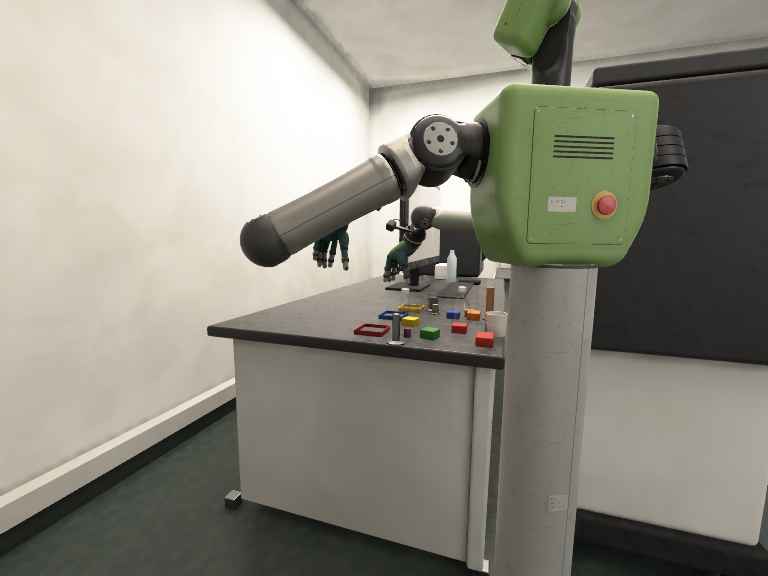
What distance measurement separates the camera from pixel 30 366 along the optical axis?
1341 millimetres

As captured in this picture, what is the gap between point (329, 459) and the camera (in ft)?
4.129

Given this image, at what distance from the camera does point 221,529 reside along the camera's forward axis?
52.47 inches

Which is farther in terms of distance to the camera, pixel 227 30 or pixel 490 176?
pixel 227 30

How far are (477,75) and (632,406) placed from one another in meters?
3.972

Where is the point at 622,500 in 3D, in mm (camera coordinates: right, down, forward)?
(767, 683, 1150)

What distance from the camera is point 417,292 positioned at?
2.158 meters

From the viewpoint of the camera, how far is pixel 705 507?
1080 millimetres

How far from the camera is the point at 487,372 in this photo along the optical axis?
102.6cm

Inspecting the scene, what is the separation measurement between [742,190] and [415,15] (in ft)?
9.562

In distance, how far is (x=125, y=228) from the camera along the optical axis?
1.651 m

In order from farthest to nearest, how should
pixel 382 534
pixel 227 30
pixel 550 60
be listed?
pixel 227 30
pixel 382 534
pixel 550 60

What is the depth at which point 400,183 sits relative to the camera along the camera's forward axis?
0.638 metres

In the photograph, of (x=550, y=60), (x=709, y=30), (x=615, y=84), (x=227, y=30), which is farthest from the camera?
(x=709, y=30)

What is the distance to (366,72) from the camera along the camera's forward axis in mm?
3952

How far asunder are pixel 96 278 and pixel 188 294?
488 millimetres

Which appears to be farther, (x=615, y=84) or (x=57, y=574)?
(x=57, y=574)

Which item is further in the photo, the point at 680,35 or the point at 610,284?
the point at 680,35

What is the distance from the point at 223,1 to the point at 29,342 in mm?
2106

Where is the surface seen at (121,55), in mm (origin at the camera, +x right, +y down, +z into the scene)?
(-1171, -1037, 1596)

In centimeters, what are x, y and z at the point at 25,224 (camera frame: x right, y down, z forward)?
(-130.9, -23.2, 130.6)

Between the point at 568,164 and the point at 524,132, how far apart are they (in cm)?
9.2

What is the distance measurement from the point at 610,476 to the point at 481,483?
17.52 inches
